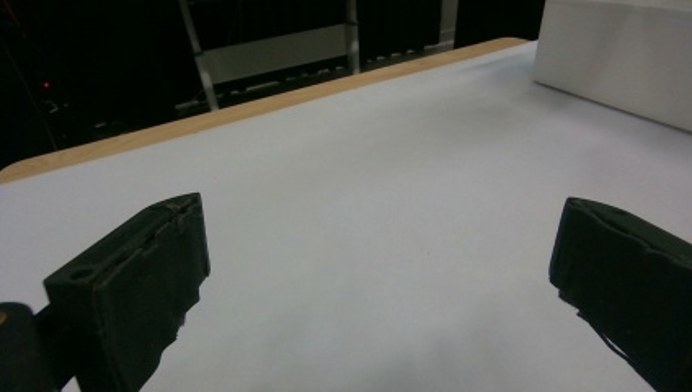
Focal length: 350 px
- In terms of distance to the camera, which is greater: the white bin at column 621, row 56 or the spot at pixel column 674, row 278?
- The white bin at column 621, row 56
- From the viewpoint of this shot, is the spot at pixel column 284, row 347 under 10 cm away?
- No
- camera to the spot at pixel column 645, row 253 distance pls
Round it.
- 7 cm
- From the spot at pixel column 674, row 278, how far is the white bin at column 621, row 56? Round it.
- 37 cm
